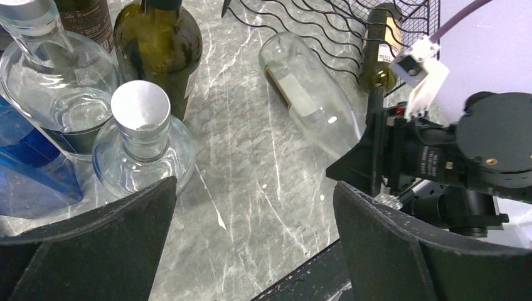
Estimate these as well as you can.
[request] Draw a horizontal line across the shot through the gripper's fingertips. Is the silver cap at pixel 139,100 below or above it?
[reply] In the shot, the silver cap at pixel 139,100 is above the gripper's fingertips.
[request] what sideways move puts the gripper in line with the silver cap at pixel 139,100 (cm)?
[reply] About 6.9 cm left.
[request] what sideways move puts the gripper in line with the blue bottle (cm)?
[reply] About 18.7 cm left.
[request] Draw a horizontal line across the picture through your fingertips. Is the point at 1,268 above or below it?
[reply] The point at 1,268 appears below the fingertips in the picture.
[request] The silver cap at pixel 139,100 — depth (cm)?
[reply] I'd estimate 15.9 cm.
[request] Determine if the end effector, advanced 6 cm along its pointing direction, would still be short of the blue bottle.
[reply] no
